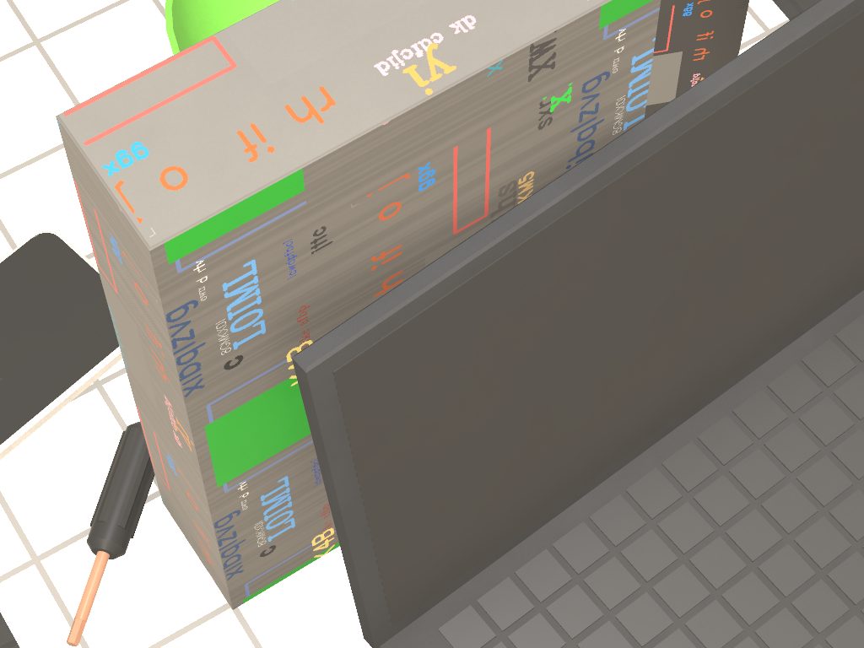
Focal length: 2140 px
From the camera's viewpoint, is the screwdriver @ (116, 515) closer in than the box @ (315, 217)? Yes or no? no
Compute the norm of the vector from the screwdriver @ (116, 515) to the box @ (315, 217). 24 cm
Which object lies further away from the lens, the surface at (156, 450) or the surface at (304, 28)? the surface at (156, 450)
